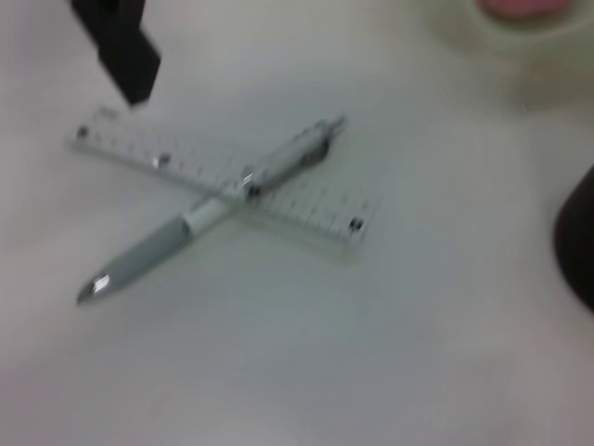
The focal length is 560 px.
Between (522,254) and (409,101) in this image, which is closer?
(522,254)

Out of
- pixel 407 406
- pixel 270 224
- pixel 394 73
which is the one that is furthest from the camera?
pixel 394 73

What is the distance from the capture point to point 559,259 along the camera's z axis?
0.806ft

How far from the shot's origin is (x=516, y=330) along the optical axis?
0.778 feet

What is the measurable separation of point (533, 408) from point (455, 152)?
0.394 feet

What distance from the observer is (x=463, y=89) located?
0.291 meters

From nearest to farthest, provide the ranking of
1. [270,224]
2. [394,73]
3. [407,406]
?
[407,406] → [270,224] → [394,73]

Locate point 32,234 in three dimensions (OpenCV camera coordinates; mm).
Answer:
(-126, 5, 263)

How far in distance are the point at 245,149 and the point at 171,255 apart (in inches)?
2.54

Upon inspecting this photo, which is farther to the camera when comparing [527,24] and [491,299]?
[527,24]

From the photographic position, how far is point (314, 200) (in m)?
0.266

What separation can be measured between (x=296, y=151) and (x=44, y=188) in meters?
0.123

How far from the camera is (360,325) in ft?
0.788

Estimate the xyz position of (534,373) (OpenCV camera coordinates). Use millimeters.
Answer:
(93, 60, 230)

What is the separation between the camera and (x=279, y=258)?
0.835 ft

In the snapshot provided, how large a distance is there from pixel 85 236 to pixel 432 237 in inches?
6.29

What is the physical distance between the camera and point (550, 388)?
227 millimetres

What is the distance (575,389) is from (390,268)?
8.7 centimetres

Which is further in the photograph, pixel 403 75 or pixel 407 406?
pixel 403 75

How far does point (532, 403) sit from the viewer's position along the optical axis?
0.225 m

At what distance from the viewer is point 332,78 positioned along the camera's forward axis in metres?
0.297

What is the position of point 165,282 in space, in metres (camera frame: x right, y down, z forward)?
(-0.061, 0.026, 0.251)

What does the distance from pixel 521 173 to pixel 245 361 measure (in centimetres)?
15.5
